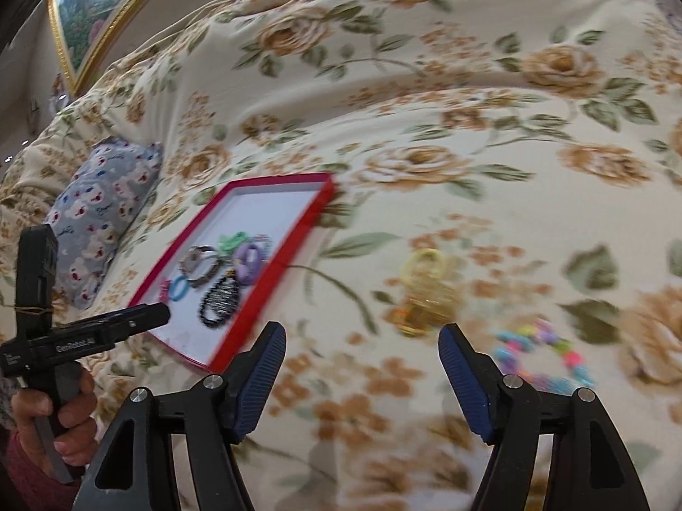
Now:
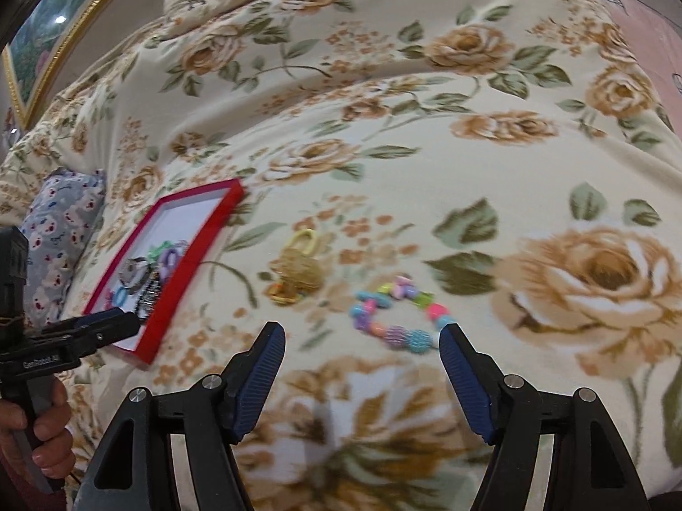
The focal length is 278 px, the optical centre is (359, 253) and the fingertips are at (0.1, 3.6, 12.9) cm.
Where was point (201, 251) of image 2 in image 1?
[289, 252]
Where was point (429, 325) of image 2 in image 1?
[568, 373]
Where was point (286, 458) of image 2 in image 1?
[422, 507]
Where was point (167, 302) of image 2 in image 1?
[248, 308]
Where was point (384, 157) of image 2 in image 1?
[500, 178]
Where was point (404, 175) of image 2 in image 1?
[526, 204]
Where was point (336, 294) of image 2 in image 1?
[474, 330]
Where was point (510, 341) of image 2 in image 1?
[628, 391]
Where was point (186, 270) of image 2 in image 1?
[272, 273]
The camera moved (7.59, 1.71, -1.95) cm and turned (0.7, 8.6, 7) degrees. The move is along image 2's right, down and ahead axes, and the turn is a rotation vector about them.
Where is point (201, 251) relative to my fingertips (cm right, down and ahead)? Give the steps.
In image 1: (289, 252)
Lens distortion: too large to triangulate
Depth ≈ 29.7 cm
Right of the camera ≈ -19.1 cm
Down from the camera ≈ -0.2 cm
Offset = (right, down, depth) - fingertips = (-19.1, -0.2, 29.7) - (0.1, 3.6, 12.9) = (-19.2, -3.8, 16.8) cm
If I closed now, would that point be between the fingertips? no
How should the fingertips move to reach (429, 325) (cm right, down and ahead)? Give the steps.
In image 1: (568, 373)
Lens distortion: too large to triangulate
Depth ≈ 16.2 cm
Right of the camera ≈ 4.3 cm
Down from the camera ≈ 4.4 cm
Offset = (right, down, depth) - fingertips = (4.3, 4.4, 16.2) - (0.1, 3.6, 12.9) = (4.2, 0.8, 3.3) cm
If I closed now, would that point be between the fingertips? no
